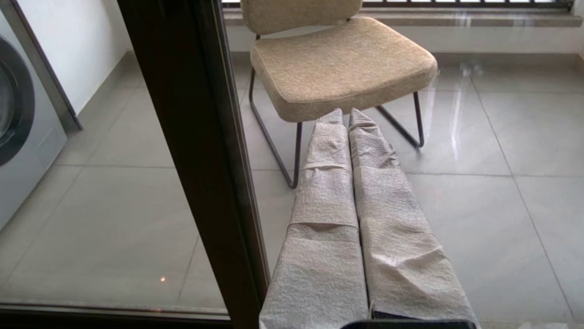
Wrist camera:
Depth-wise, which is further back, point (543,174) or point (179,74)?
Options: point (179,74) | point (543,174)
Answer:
point (543,174)
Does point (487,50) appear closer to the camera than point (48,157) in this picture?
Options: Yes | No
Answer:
No
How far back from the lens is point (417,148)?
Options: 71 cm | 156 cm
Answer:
156 cm
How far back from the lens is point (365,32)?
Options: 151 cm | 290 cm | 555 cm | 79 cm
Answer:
151 cm
